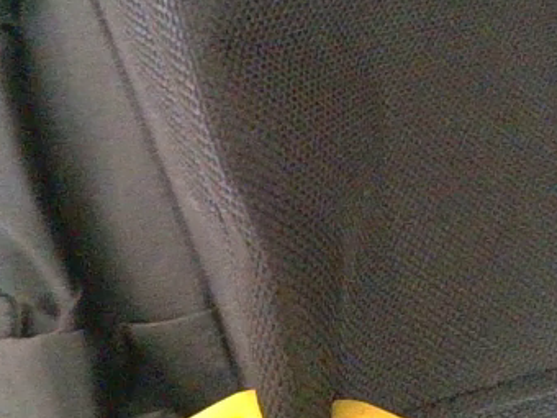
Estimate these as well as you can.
What depth does the camera see point x=244, y=64 at?
1: 0.083 m
2: 0.021 m
3: 0.034 m
4: 0.053 m
Answer: 1: 0.083 m
Would you say point x=544, y=394 sits under 0.3 m away from the camera?
1: Yes
2: No
Answer: 1: Yes
What's the z-distance of point x=549, y=0 from the camera?
1: 0.120 m
2: 0.202 m
3: 0.340 m
4: 0.071 m
Answer: 1: 0.120 m
